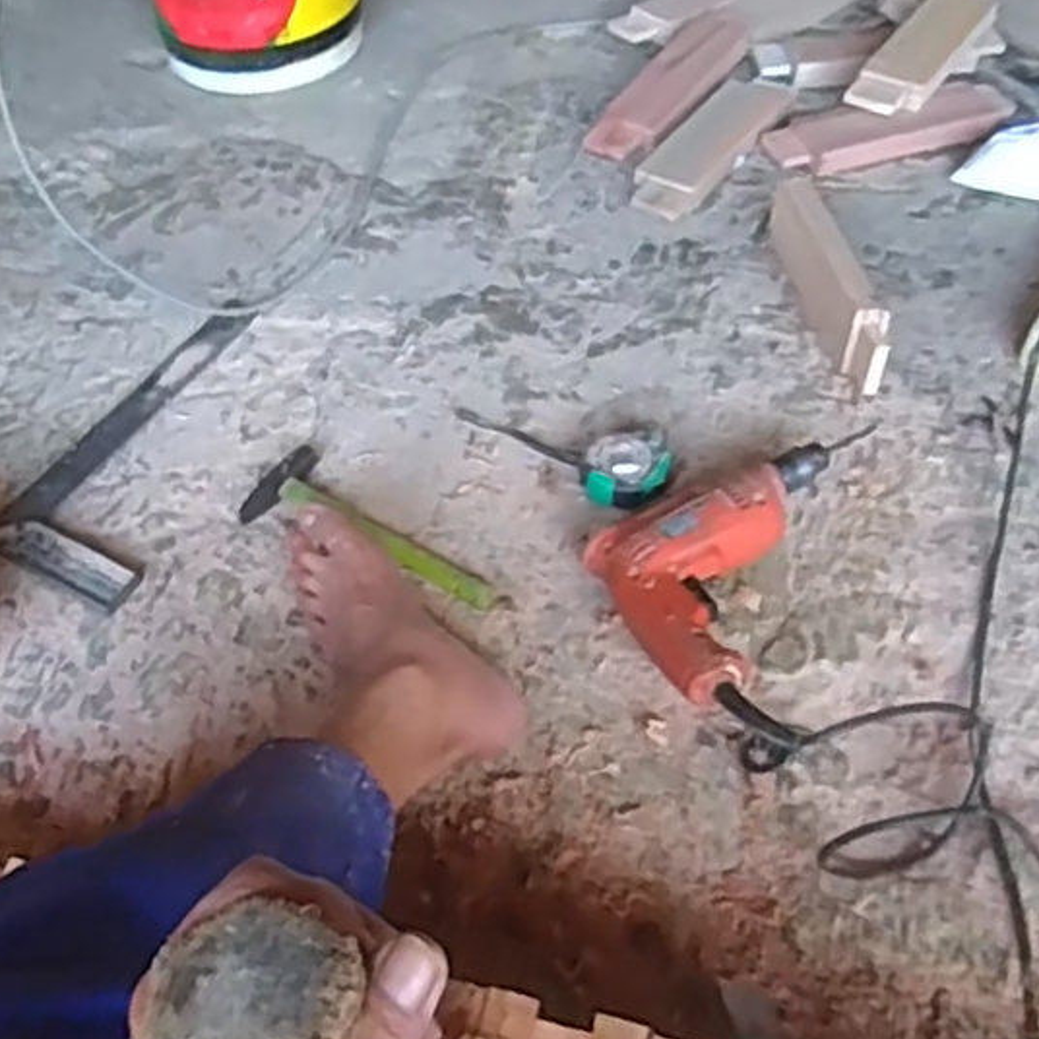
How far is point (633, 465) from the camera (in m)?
0.93
